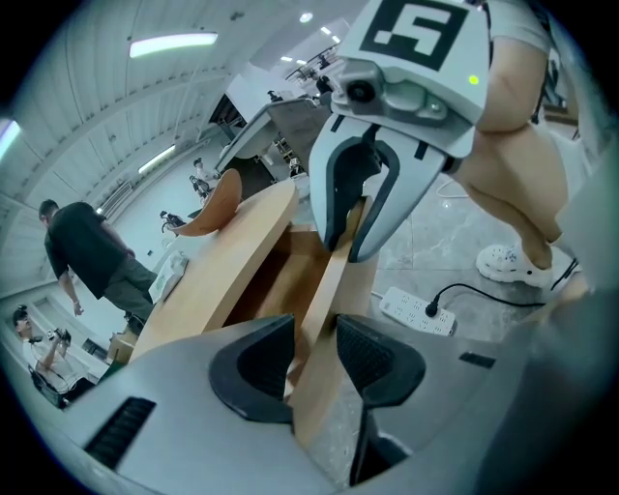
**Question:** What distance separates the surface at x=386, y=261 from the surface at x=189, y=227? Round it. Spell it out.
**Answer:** Twenty-six inches.

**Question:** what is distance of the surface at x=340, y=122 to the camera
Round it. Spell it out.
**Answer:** Four inches.

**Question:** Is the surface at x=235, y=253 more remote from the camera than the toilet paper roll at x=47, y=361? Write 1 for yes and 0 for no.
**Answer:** No toilet paper roll in view.

